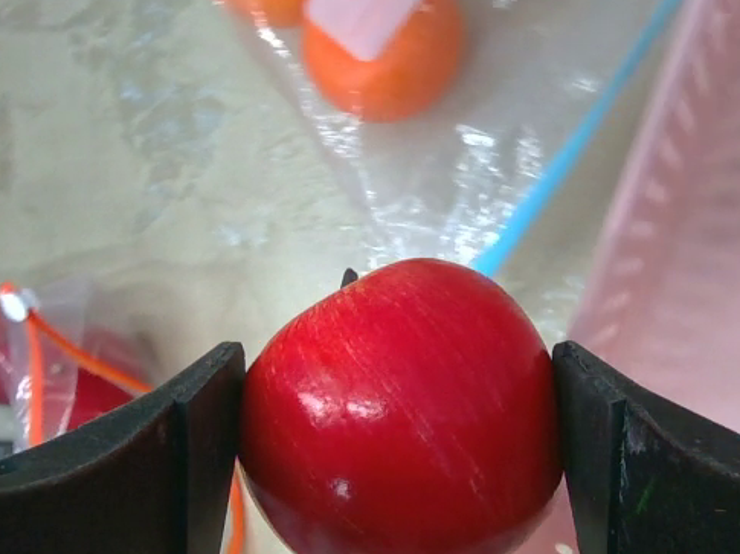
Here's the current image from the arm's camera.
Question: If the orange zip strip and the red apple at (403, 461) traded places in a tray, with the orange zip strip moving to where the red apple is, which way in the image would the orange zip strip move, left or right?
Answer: right

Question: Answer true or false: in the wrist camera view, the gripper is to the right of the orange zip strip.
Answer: true

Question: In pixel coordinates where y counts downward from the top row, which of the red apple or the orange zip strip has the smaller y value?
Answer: the orange zip strip

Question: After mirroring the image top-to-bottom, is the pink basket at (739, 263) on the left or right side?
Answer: right

